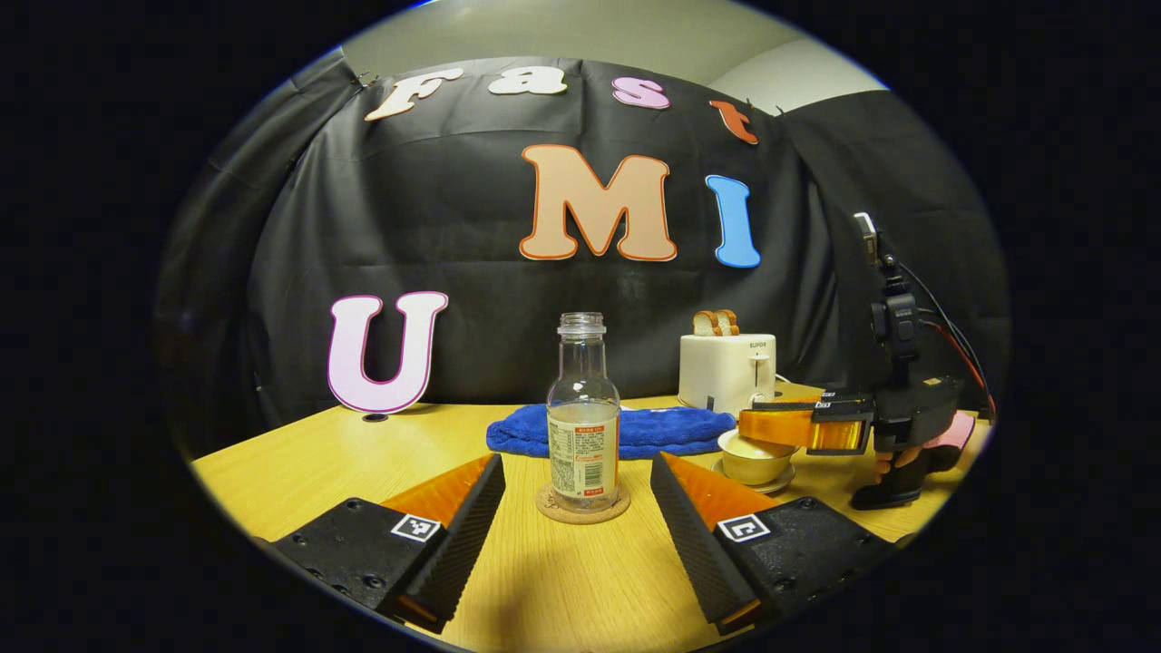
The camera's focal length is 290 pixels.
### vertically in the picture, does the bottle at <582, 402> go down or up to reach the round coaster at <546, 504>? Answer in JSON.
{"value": "down"}

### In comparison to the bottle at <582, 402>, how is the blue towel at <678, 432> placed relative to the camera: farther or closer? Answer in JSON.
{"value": "farther"}

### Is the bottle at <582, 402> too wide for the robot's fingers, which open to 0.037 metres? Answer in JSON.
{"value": true}

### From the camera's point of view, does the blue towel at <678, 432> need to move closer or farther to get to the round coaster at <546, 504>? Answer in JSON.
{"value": "closer"}

